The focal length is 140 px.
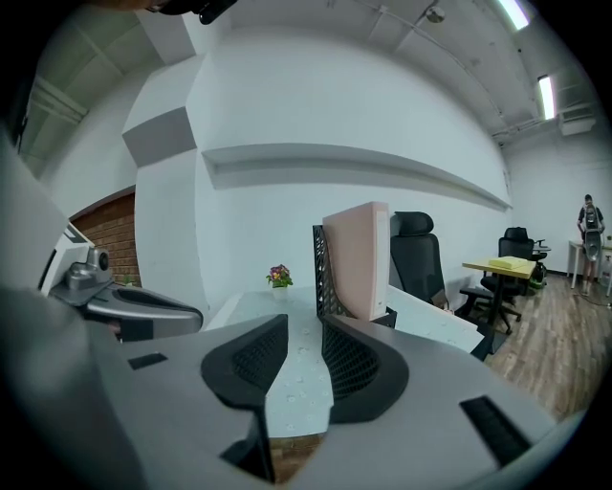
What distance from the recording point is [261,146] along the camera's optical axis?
1.999 feet

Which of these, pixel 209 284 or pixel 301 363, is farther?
pixel 209 284

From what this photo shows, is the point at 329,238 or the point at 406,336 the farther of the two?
the point at 329,238

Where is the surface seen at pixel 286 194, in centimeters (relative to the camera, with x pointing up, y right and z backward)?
(27.2, -10.7, -77.3)

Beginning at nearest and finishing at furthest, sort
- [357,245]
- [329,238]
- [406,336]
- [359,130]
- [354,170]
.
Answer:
1. [406,336]
2. [357,245]
3. [329,238]
4. [359,130]
5. [354,170]

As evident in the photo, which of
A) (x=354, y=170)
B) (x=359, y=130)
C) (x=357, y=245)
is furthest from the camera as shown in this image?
(x=354, y=170)

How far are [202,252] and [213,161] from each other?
0.497 metres

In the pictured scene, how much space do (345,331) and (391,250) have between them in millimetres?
834

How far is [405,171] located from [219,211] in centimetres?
130.8

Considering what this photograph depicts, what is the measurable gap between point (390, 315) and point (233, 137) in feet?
2.888

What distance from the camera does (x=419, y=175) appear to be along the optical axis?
0.929 metres

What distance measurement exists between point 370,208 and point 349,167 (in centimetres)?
75.6

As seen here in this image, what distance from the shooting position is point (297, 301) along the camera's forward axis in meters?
0.596

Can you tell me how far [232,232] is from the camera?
0.737 m

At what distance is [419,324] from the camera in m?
0.342

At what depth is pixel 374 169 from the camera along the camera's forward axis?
2.806ft

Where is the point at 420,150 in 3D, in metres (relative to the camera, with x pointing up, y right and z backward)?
(0.645, 0.795, -0.740)

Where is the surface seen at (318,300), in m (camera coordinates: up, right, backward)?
(-0.189, 0.044, -0.456)

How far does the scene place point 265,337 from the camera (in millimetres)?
73

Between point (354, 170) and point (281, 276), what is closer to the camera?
point (281, 276)

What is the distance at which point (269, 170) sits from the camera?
752mm

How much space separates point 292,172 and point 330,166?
9.37 inches

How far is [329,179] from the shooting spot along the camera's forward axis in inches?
31.81
